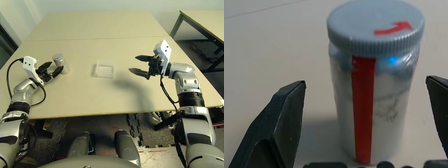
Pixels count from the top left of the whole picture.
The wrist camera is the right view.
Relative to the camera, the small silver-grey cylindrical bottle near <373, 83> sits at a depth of 11 centimeters.
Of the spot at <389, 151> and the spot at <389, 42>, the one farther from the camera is the spot at <389, 151>.
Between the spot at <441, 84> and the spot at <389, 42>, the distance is 3 centimeters.
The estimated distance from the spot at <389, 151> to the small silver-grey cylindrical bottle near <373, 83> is 7 centimeters.
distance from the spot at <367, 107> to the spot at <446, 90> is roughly 4 centimeters
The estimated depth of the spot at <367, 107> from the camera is 12 centimeters.
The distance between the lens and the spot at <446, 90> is 9 centimeters.
